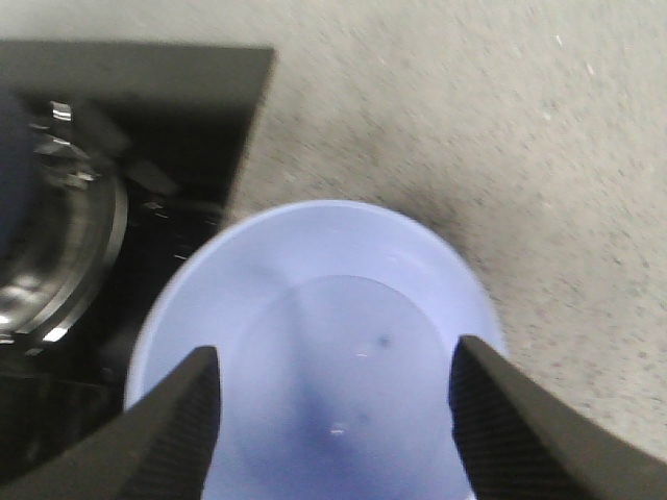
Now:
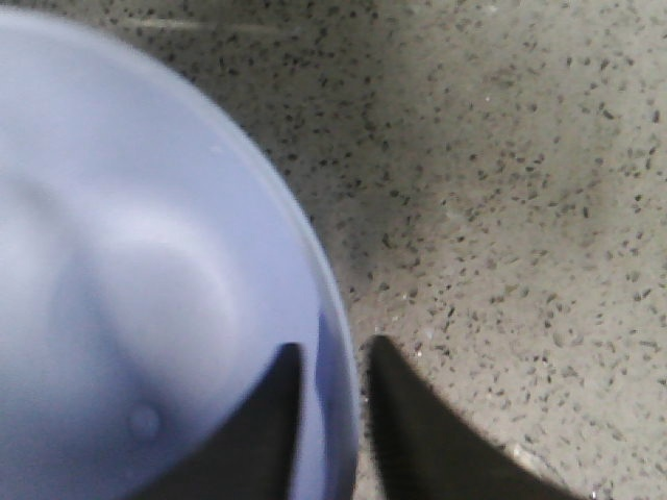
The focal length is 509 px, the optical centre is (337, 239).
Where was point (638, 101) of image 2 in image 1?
[634, 256]
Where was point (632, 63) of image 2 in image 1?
[628, 236]
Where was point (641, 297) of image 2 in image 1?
[651, 369]
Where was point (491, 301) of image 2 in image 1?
[554, 366]
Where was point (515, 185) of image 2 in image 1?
[565, 298]
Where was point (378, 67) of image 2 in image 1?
[482, 230]
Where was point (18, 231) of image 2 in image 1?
[273, 301]
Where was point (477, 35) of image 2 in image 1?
[538, 217]
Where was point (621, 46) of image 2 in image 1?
[621, 227]
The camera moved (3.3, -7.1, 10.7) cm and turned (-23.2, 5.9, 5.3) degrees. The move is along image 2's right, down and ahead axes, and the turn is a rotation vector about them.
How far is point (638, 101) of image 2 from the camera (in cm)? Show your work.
In image 1: (634, 256)
Lens distortion: small
Without the rotation = (634, 256) rotated by (23.2, -5.9, -5.3) degrees = (578, 19)
Disparity in y = 19 - 101 = -82 px
Pixels from centre = 19 - 239 = -220 px
Depth = (focal length * move down - pixels from centre * move ahead) / disparity = (509 * (-7.1) - (-220) * 10.7) / (-82) = (-3613.9 - (-2354)) / (-82) = -1259.9 / (-82) = 15.4 cm
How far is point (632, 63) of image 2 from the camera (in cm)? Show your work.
In image 1: (628, 236)
Lens distortion: small
Without the rotation = (628, 236) rotated by (23.2, -5.9, -5.3) degrees = (575, -3)
Disparity in y = -3 - 63 = -66 px
Pixels from centre = -3 - 239 = -242 px
Depth = (focal length * move down - pixels from centre * move ahead) / disparity = (509 * (-7.1) - (-242) * 10.7) / (-66) = (-3613.9 - (-2589.4)) / (-66) = -1024.5 / (-66) = 15.5 cm
